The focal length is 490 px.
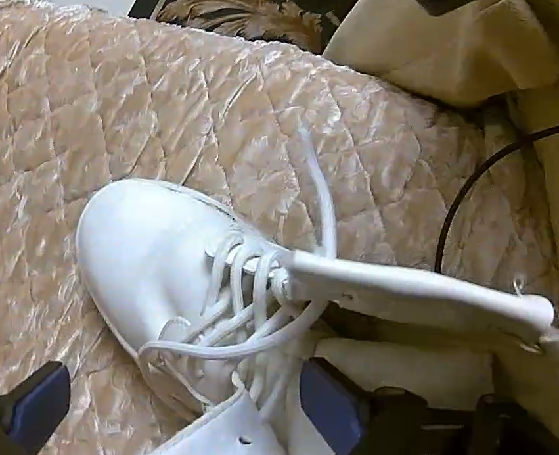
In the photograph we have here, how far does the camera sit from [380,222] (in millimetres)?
303

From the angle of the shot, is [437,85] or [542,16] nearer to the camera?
[542,16]

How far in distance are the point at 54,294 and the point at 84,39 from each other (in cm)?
23.0

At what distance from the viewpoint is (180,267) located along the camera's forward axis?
230mm

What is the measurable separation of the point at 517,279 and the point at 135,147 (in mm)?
275

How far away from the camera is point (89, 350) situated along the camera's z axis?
309 millimetres

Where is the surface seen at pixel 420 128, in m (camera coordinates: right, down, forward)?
(0.098, -0.068, 0.322)

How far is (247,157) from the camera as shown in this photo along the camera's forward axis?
0.327 meters

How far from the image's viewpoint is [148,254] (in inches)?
9.54

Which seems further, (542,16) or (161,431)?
(161,431)

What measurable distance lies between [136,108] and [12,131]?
0.122 m

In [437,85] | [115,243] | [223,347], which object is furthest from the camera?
[437,85]

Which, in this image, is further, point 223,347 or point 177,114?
point 177,114

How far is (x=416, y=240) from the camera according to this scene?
29.7cm

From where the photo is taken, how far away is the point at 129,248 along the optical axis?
0.814 feet

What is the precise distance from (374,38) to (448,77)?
0.273 ft

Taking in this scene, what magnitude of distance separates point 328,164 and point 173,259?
0.131 metres

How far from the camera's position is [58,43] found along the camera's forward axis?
0.390 meters

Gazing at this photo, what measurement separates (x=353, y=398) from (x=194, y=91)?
28.9 cm

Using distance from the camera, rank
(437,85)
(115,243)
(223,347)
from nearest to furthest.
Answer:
(223,347)
(115,243)
(437,85)

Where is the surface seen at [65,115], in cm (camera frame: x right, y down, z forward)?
(-17.1, -9.4, 36.2)

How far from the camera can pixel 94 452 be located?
0.289m

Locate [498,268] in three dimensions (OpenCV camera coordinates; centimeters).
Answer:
(13.6, 2.3, 27.8)
